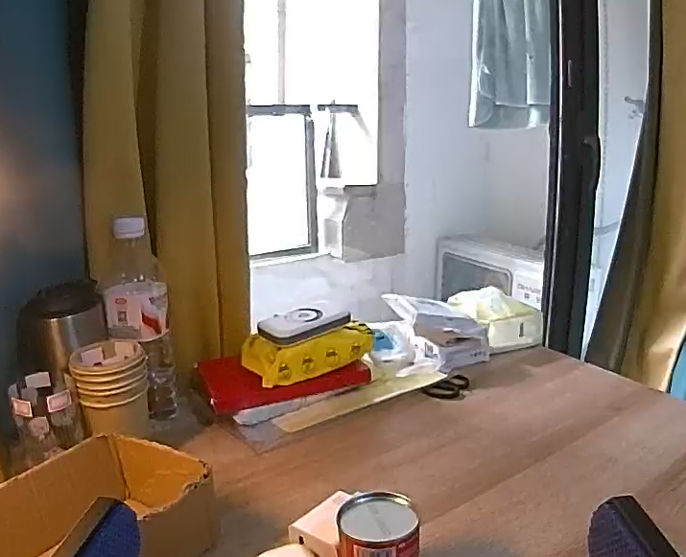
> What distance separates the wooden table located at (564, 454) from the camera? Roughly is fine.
Estimated at 51 cm.
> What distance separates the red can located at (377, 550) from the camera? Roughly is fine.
Estimated at 34 cm.
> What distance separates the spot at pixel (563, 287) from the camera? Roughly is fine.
Estimated at 124 cm.
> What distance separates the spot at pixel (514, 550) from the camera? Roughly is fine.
Estimated at 39 cm.
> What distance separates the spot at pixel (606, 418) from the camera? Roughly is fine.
Estimated at 57 cm.
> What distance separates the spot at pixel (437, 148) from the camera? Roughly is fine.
Estimated at 257 cm.
